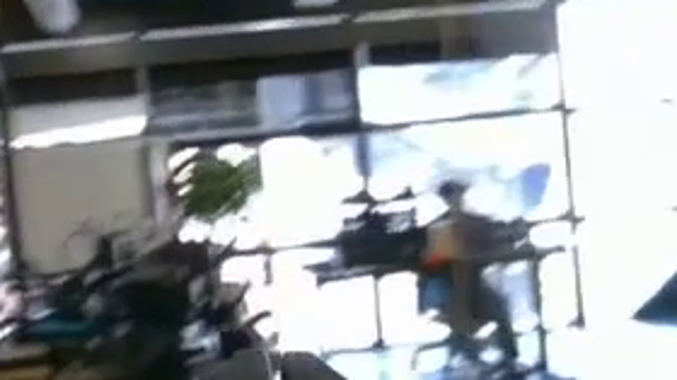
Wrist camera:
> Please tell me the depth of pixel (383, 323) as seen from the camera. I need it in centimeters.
About 541.9 cm.
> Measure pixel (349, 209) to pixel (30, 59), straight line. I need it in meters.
About 2.375 m.
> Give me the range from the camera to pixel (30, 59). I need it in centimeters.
About 514.6 cm.
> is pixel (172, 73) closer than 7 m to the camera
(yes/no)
Yes.
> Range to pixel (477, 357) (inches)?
About 213.6 in.
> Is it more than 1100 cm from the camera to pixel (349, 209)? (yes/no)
No.
